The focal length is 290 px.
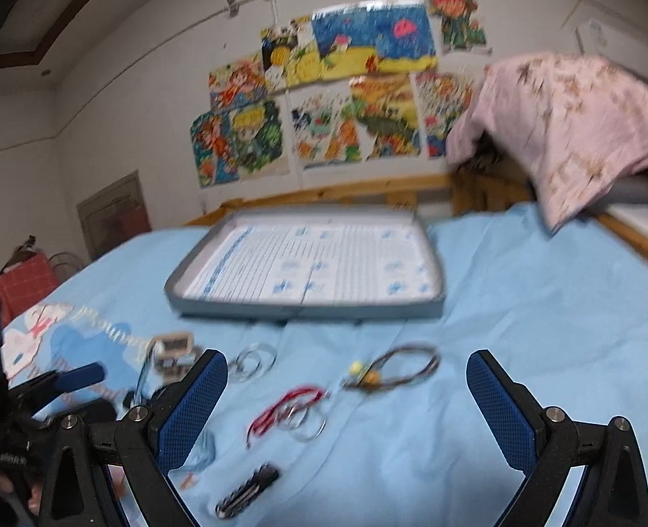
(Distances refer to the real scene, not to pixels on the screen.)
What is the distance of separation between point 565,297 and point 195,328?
0.424 metres

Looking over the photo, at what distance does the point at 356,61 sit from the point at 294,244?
3.242 feet

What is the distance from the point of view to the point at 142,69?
3.791 ft

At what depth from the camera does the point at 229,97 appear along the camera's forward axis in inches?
45.16

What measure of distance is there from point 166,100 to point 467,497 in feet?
5.845

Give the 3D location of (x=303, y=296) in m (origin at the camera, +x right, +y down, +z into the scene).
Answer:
(-0.026, 0.041, 0.354)

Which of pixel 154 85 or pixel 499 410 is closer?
pixel 499 410

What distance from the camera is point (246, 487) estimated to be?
141 millimetres

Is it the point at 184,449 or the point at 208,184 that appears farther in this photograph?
the point at 208,184

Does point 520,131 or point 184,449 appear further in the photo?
point 520,131

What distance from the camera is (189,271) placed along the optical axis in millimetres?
401

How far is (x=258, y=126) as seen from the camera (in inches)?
46.30

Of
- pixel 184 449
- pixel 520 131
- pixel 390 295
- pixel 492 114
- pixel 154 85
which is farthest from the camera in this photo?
pixel 154 85

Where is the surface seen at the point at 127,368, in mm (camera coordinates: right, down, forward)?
(-236, 121, 263)

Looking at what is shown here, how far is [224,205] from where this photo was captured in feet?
4.145

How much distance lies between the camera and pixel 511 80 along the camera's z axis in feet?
1.346

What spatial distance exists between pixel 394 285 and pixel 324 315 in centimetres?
10.4

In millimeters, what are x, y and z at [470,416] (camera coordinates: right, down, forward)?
(92, 98, 146)

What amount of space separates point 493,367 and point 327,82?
4.115ft

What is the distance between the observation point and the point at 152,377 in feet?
0.855

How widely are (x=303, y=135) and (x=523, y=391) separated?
1.248 meters

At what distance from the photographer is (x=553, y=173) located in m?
0.310

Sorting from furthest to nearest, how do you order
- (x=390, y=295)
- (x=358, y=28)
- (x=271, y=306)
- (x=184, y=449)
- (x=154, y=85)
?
(x=154, y=85)
(x=358, y=28)
(x=390, y=295)
(x=271, y=306)
(x=184, y=449)
